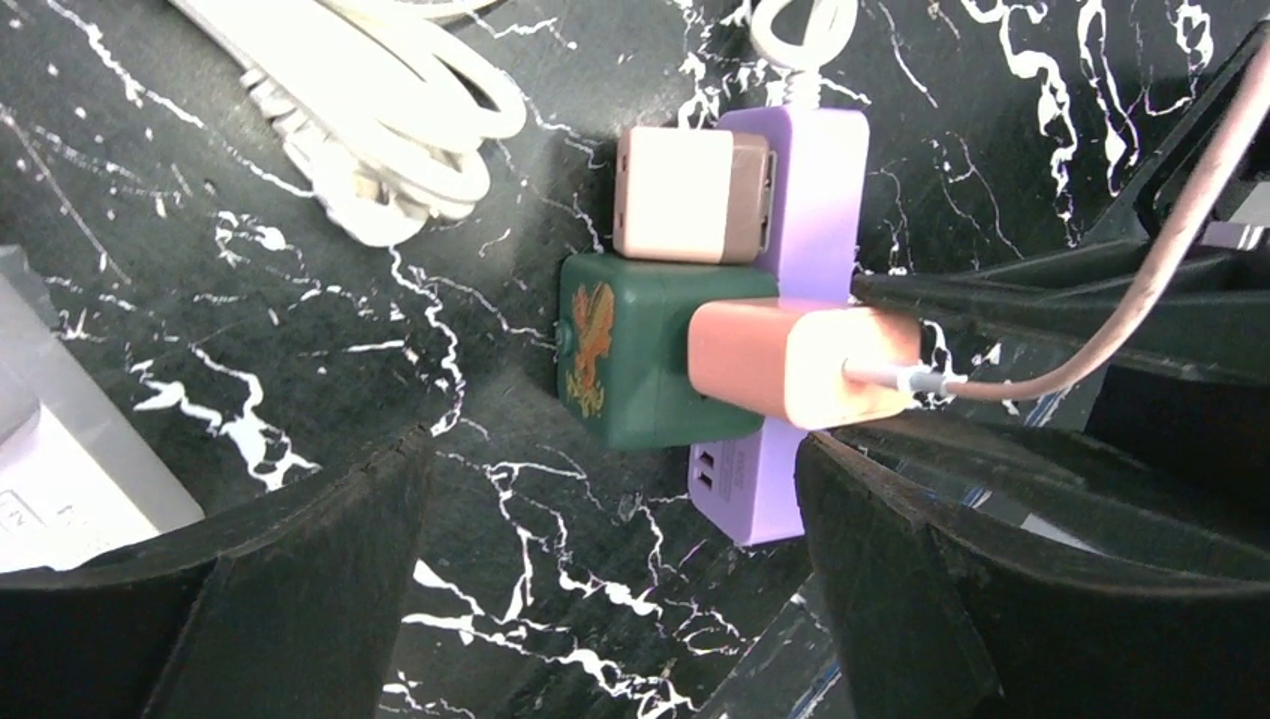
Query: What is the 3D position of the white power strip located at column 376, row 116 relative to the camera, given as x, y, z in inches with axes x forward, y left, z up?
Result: (6.5, 2.5, 2.5)
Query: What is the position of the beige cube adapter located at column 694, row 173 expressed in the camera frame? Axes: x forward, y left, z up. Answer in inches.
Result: (7.8, -0.9, 2.3)
